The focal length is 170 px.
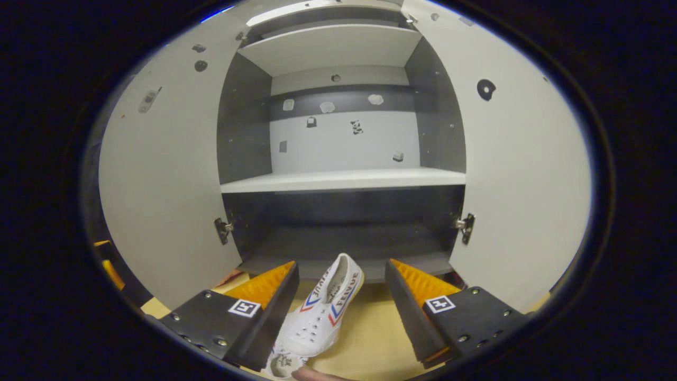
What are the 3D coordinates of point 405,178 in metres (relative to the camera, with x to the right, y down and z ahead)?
(0.098, -0.027, 0.235)

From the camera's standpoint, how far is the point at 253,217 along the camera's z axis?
1.327 feet

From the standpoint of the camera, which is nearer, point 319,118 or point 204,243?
point 204,243

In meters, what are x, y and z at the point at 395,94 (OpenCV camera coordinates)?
(0.188, -0.378, 0.449)

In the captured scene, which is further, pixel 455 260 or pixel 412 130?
pixel 412 130

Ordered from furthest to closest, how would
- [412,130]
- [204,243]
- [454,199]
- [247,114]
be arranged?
[412,130] → [247,114] → [454,199] → [204,243]

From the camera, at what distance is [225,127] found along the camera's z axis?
0.290 metres

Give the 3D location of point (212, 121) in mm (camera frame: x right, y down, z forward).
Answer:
(-260, -169, 240)

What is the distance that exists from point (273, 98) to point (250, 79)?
0.475 ft

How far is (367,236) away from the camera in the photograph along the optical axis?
0.425m

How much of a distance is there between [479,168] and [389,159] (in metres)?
0.342

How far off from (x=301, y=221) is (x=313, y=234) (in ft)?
0.384

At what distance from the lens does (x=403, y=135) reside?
489mm

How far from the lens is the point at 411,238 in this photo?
0.384 meters

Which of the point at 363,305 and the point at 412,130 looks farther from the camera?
the point at 412,130

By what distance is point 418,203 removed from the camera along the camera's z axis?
0.509 meters

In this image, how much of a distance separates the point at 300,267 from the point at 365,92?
58.9 cm

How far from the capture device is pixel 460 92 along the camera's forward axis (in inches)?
7.06

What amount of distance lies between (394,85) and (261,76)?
0.453 meters

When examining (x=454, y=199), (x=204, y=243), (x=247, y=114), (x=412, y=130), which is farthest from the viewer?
(x=412, y=130)

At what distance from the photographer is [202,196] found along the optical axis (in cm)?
23.4

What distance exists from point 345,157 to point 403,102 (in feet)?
0.974

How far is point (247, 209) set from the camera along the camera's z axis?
38.3 cm
